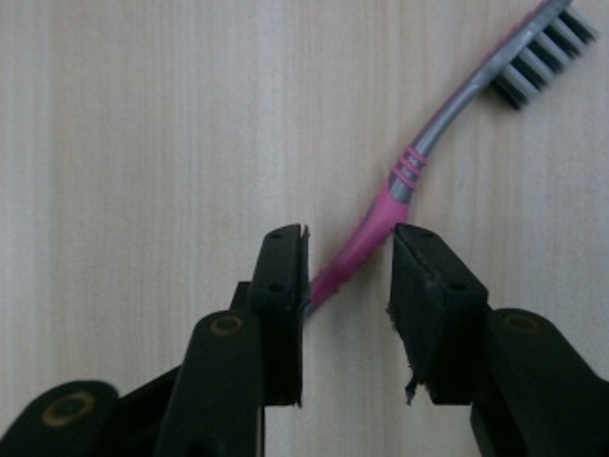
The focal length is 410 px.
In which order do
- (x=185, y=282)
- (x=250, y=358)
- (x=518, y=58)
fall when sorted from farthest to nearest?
(x=185, y=282)
(x=518, y=58)
(x=250, y=358)

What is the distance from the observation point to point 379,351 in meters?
0.121

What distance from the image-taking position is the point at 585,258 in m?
0.112

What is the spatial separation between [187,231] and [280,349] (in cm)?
7.0

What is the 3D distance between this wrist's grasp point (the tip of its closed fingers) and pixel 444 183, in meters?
0.035

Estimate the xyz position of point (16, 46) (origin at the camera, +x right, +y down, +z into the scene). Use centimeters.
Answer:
(-9.8, -6.2, 14.3)

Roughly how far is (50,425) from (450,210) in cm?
10.3

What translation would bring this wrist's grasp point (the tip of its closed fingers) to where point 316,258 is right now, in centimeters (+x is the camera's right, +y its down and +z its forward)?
(-0.9, 0.1, 1.2)

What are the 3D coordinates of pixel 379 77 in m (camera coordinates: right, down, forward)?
(0.022, -0.045, 0.122)

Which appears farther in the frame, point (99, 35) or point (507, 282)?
point (99, 35)

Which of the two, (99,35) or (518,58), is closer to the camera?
(518,58)

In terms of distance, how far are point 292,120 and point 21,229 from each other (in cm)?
9.9

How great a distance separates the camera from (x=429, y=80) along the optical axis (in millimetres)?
119

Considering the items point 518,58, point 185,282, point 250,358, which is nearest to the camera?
point 250,358

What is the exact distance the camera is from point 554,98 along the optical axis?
113 mm

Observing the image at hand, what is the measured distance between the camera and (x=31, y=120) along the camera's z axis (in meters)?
0.142

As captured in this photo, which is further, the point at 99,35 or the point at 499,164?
the point at 99,35

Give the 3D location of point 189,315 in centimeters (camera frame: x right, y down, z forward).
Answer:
(-3.6, 2.7, 13.2)

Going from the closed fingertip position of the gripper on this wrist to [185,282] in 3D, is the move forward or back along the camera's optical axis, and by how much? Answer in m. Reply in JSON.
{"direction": "forward", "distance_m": 0.019}

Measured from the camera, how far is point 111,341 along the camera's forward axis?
0.137 metres

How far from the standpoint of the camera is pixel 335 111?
4.88 inches

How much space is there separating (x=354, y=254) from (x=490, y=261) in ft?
0.137

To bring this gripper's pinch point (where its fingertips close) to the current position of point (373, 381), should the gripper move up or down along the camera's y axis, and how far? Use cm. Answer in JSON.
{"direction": "down", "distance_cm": 3.8}

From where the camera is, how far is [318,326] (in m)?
0.125

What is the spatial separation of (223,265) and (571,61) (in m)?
0.117

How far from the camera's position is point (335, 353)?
4.87 inches

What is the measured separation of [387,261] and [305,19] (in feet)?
0.254
